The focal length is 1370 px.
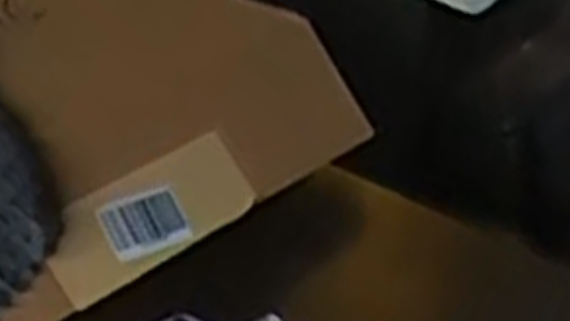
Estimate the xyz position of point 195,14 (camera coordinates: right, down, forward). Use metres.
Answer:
(-0.053, -0.086, 0.809)

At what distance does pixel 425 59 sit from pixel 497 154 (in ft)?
0.424

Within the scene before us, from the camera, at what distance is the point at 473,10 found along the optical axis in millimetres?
1048

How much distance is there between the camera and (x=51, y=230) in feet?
2.112

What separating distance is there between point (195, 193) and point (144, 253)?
4.9cm

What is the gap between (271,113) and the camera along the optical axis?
837 millimetres

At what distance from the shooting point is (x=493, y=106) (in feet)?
3.764

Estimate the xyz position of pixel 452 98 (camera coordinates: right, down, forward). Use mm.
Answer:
(140, -52, 1151)

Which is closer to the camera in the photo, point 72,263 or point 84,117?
point 72,263

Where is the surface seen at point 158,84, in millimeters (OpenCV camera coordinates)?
(-78, -47, 845)

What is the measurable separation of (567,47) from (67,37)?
0.610 meters

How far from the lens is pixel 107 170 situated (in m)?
0.876

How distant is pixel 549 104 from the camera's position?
1.374 meters

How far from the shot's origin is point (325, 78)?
80.9 centimetres

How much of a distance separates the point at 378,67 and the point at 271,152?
0.319m

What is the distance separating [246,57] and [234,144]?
64 millimetres

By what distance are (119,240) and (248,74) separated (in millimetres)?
178

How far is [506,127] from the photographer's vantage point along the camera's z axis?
116.5cm

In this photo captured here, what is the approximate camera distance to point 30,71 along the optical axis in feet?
2.782

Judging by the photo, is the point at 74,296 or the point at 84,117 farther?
the point at 84,117
